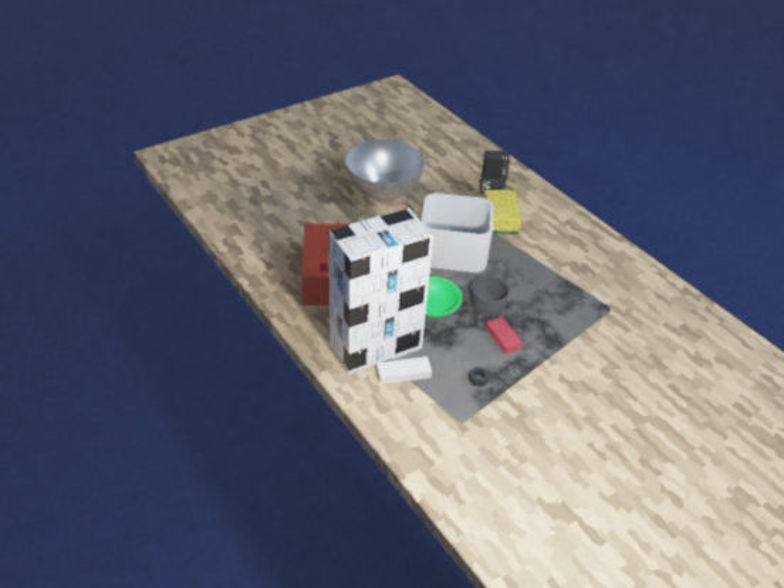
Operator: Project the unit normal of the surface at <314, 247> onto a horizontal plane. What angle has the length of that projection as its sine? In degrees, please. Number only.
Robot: 0
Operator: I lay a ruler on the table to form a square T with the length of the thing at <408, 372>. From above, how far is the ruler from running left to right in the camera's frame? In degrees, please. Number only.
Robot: 76
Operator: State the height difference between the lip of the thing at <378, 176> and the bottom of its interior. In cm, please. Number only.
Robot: 6.6
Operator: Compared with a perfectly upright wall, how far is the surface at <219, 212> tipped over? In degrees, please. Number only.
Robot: 90
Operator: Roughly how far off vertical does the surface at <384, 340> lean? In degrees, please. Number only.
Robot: 0
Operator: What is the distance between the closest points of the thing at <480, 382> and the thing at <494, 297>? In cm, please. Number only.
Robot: 12.2
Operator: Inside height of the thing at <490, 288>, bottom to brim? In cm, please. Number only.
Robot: 2.9
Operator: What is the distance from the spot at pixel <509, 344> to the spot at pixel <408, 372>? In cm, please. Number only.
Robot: 16.4
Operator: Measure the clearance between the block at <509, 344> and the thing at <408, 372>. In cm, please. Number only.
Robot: 11.7
